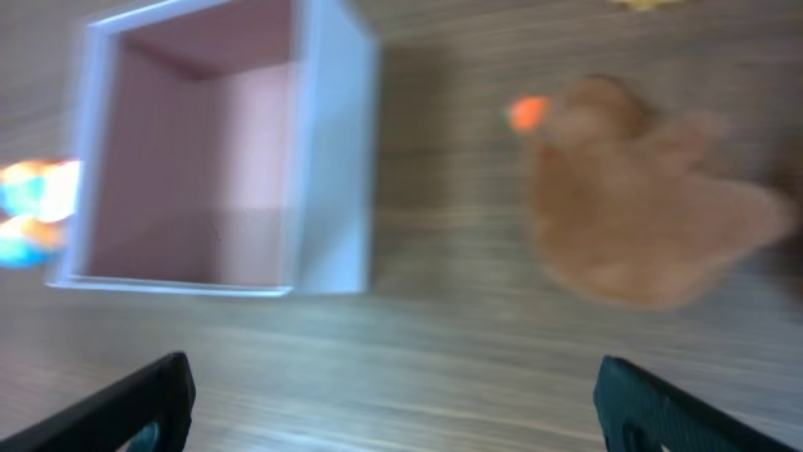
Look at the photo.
how far forward must the claw go to be level with the brown plush near [648, 221]
Report lengths in mm. Format: JSON
Answer: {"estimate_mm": 78}
What translation, sideways and vertical only, points the jaws at the box near [227, 108]? Report lengths in mm. Format: JSON Count left and down as positive.
Answer: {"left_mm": 152, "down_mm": -16}
Left of the end effector or right of it, where's the brown plush near [648, 221]? Format: JSON
Answer: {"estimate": "right"}
Determine the axial distance between the fingertips and the box near [227, 108]. Report lengths in mm. Format: JSON
Answer: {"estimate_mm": 295}
